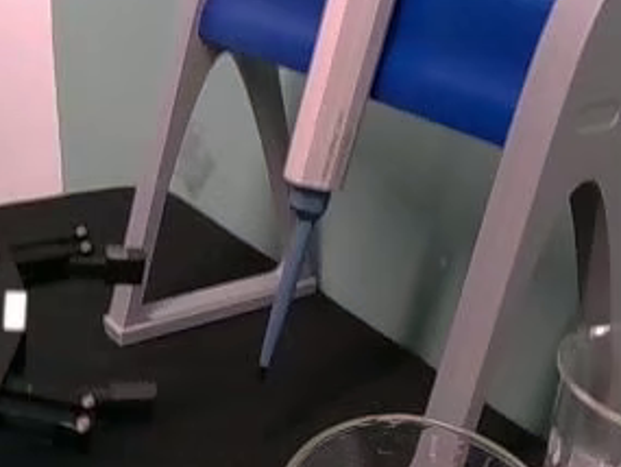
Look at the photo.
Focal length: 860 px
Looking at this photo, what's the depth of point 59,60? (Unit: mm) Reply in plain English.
The estimated depth of point 59,60 from the camera is 1059 millimetres.

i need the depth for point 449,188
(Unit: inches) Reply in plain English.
Seen from the camera, point 449,188 lies at a depth of 21.2 inches.

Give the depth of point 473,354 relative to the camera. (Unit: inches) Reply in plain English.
The depth of point 473,354 is 13.9 inches.

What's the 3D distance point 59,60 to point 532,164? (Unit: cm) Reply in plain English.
The distance separating point 59,60 and point 532,164 is roughly 84.4 centimetres.

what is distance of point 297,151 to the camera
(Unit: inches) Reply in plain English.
From where the picture was taken, point 297,151 is about 16.1 inches away.

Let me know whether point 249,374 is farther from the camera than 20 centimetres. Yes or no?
yes

